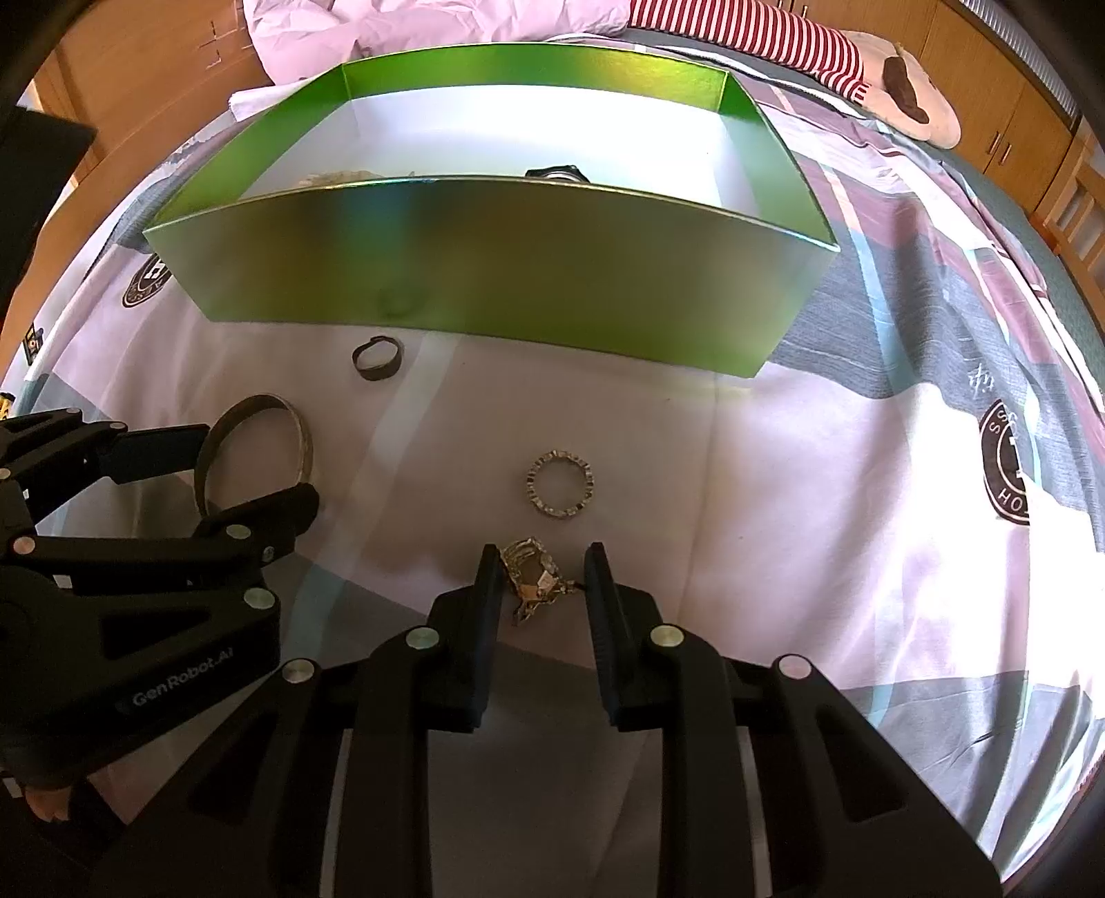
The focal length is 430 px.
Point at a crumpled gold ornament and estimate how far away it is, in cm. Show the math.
Pixel: (532, 576)
Edges: (512, 543), (547, 603)
Size in the image = sqrt((547 - 512)**2 + (603 - 543)**2) = 69 px
Real size ~ 2.0 cm
Depth = focal length * real size / size in the image = 430 * 2.0 / 69 = 12.5 cm
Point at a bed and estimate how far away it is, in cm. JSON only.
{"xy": [794, 484], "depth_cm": 13.7}
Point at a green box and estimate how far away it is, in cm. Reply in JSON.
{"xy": [484, 277], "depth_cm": 13.1}
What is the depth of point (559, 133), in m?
0.237
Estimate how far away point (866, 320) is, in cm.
17.4
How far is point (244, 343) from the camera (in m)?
0.164
